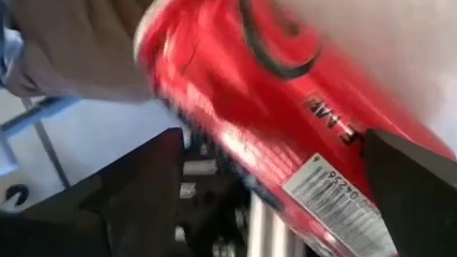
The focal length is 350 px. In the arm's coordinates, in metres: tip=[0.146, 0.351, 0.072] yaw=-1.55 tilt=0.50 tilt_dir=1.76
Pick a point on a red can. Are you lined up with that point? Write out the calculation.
Red can: at (269, 129)
Where the gripper would land: (283, 141)
Error right in the picture ≈ -0.006 m
Error up in the picture ≈ 0.003 m
Picture right, in the arm's axes = (cos(yaw), sin(yaw)) = (cos(-1.55), sin(-1.55)) = (0.021, -1.000)
Picture up, in the arm's axes = (-sin(yaw), cos(yaw)) = (1.000, 0.021)
Move = error right · picture right + error up · picture up = -0.006 · (0.021, -1.000) + 0.003 · (1.000, 0.021) = (0.003, 0.006) m
Goal = tip + move = (0.146, 0.351) + (0.003, 0.006) = (0.149, 0.357) m
Distance to move = √(0.003² + 0.006²) = 0.007 m
Lined up (within 0.02 m)? 0.007 < 0.02, so yes
